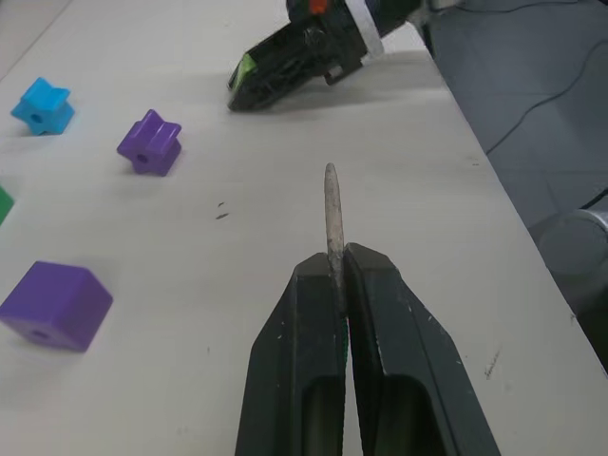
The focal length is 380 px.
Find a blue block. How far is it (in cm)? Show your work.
Position in the image: (43, 108)
Edges: (31, 130), (60, 88)
Apparent span = √((60 − 31)² + (130 − 88)²) = 51 px
Real span ≈ 3.8 cm
Distance = focal length × real span / apparent span = 380 × 3.8 / 51 = 28.3 cm
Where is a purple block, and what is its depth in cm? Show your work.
Position in the image: (58, 306)
Edges: (18, 283), (98, 326)
Apparent span = √((98 − 18)² + (326 − 283)²) = 91 px
Real span ≈ 3.9 cm
Distance = focal length × real span / apparent span = 380 × 3.9 / 91 = 16.3 cm
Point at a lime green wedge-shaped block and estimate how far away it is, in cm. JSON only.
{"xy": [7, 201], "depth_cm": 23.1}
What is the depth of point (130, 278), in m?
0.196
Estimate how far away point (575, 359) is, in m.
0.152
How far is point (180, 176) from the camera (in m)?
0.243
